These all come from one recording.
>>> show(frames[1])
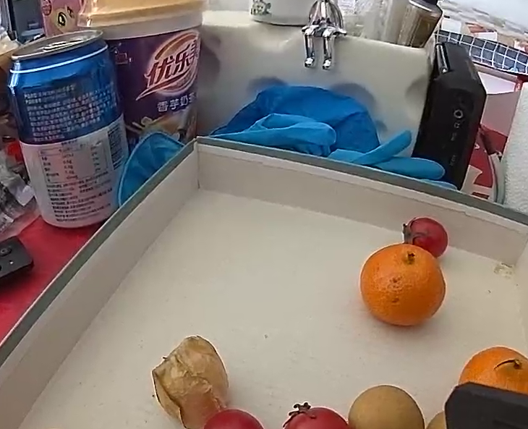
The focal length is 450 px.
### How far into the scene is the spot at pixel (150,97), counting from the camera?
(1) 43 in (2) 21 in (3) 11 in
3

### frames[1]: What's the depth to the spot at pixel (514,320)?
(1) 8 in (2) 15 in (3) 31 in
1

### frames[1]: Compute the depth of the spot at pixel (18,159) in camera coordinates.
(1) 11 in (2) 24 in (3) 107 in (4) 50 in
1

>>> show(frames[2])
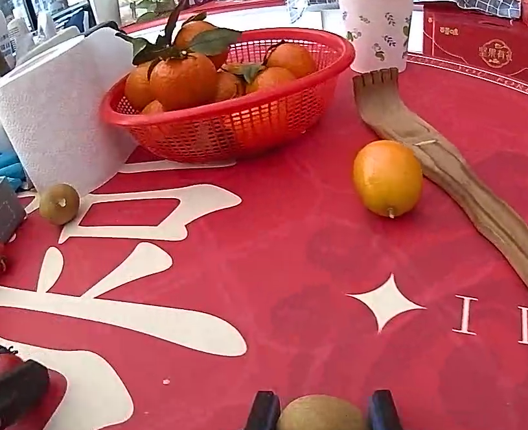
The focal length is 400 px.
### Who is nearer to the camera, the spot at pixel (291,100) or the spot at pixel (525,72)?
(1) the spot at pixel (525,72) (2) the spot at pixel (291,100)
2

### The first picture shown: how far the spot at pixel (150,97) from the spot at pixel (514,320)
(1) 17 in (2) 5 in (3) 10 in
3

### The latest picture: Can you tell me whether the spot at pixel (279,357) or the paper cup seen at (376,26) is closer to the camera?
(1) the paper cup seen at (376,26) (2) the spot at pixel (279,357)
2

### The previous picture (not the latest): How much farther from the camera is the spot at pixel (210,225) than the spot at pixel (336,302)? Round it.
2 in.

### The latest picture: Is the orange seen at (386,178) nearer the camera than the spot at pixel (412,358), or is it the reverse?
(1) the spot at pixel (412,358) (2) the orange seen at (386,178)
1

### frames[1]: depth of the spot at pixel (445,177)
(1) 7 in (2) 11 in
2

